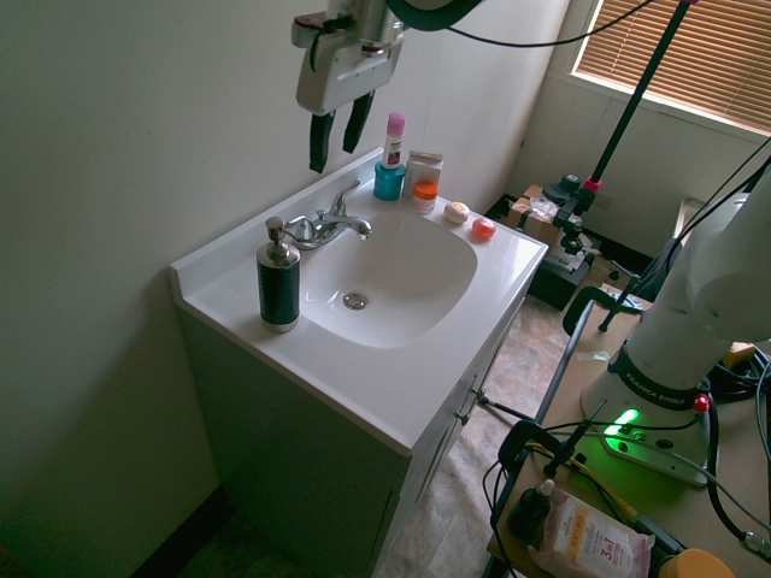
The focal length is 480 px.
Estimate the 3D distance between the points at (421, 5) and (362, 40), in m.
0.134
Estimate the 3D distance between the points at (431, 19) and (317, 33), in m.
0.129
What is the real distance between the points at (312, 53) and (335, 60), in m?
0.028
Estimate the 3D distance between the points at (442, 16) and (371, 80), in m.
0.211
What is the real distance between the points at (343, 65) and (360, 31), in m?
0.040
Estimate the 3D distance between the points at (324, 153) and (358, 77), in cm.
10.2
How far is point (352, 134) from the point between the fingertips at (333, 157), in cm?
4.7
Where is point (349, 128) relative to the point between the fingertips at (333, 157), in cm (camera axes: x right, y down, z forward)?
2.3, -4.4, 0.9
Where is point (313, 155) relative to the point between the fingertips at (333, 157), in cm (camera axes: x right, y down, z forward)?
-2.0, 1.2, -4.8
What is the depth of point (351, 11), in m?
0.518
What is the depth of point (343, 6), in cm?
51.8
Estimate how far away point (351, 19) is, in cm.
52.3
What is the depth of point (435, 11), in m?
0.422
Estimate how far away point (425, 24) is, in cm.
44.0
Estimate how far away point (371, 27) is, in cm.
52.8
